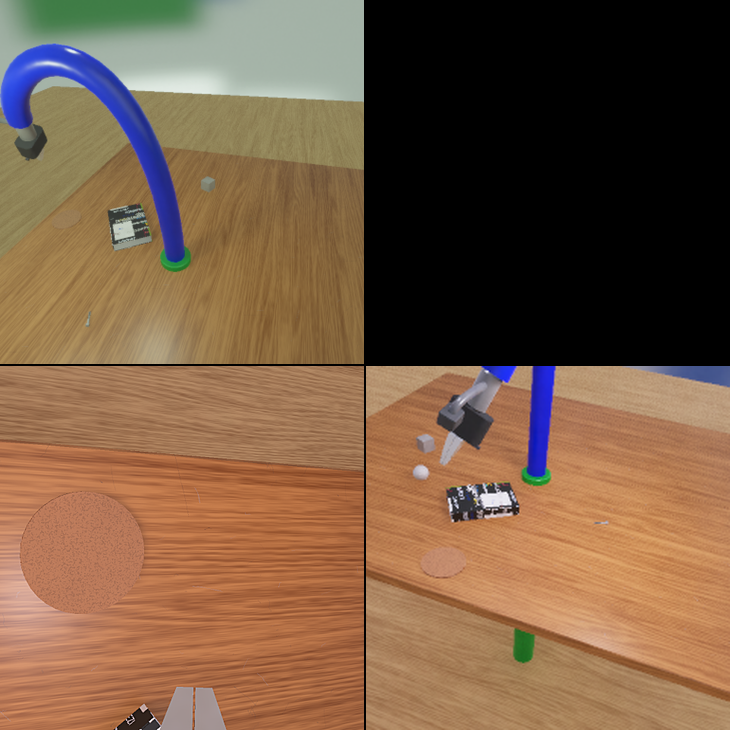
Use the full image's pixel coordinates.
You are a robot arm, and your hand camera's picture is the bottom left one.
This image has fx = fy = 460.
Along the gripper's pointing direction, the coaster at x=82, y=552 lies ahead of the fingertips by 22.2 centimetres.
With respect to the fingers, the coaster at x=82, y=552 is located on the left.
